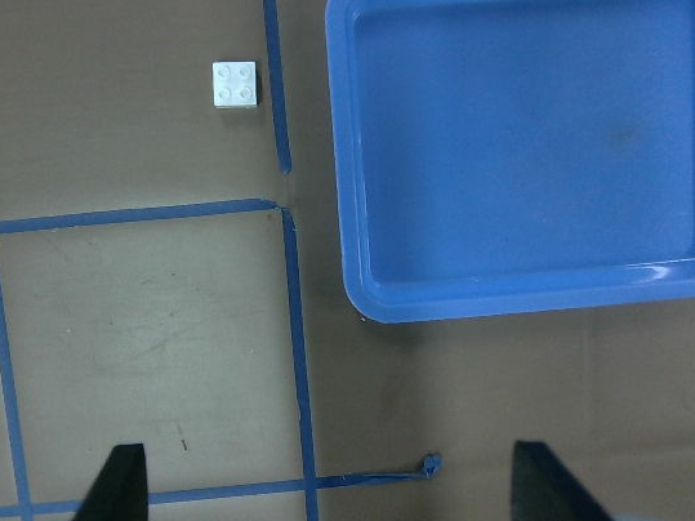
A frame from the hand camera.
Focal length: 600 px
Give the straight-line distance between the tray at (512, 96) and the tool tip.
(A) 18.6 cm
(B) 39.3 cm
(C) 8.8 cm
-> B
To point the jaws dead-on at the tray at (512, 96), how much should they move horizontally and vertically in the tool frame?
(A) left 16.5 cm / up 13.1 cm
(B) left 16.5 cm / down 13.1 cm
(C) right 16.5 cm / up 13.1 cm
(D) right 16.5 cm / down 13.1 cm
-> C
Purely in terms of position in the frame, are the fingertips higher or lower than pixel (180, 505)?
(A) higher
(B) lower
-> A
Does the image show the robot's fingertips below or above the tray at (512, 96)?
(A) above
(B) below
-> B
